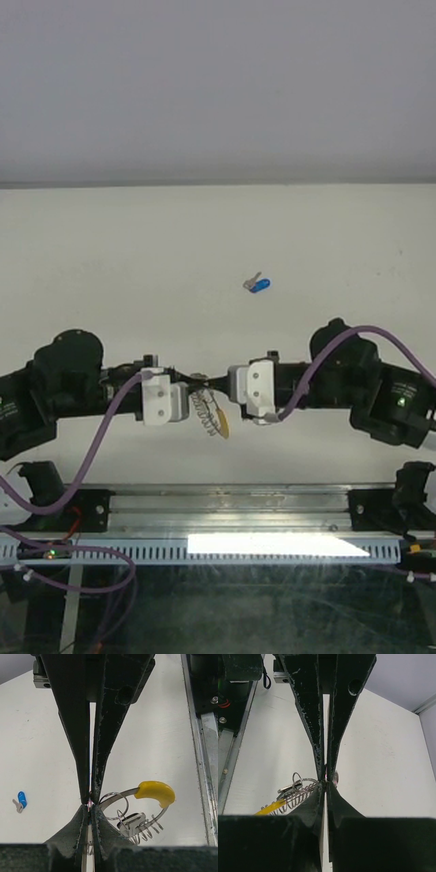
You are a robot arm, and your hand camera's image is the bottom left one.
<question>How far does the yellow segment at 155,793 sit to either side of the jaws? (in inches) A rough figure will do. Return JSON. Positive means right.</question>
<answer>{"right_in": 2}</answer>
